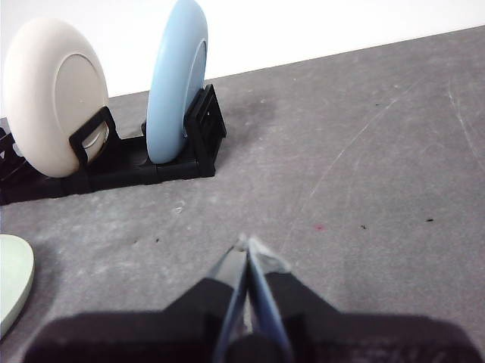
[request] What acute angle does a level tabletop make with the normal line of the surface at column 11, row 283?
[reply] 67 deg
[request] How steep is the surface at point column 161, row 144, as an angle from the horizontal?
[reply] 67 deg
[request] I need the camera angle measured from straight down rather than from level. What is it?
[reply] 57 deg
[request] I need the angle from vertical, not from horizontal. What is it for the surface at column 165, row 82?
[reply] 2 deg
